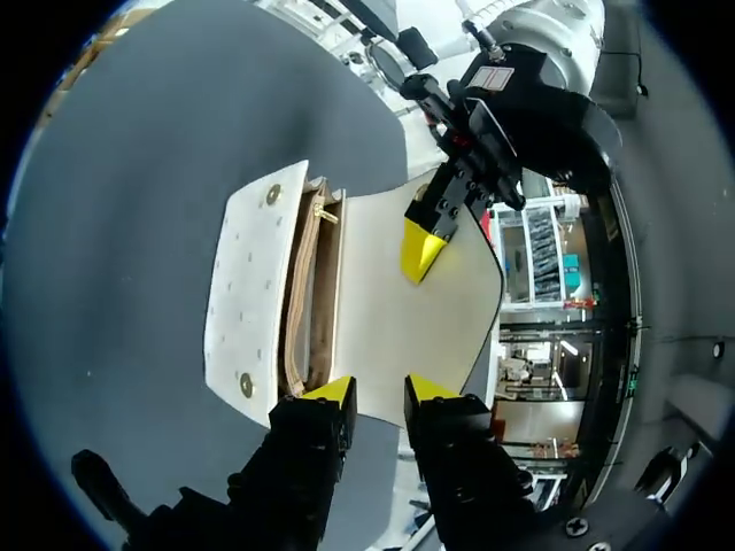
**How far from the camera would you say the point at (x=556, y=381) is? Reply in plain English.**
That's 3.49 meters.

**Is the point at (x=538, y=235) less than 5 meters out from the lens? Return a boolean.**
true

**Of the point at (x=570, y=355) and the point at (x=232, y=443), which has the smaller depth? Reply in plain English.**
The point at (x=232, y=443), I think.

**How far apart, point to point, are the point at (x=432, y=139) and the point at (x=399, y=154)? Reply in plain English.**
Around 3.05 meters.

**From the camera's point of view, is the point at (x=399, y=154) more than 0.3 meters away? Return a boolean.**
true

**What depth does the camera see the point at (x=272, y=125) at? Reply in plain English.**
0.26 meters.

**What's the distance from my viewpoint to the point at (x=432, y=139)? Reply in plain English.**
The depth is 2.97 meters.

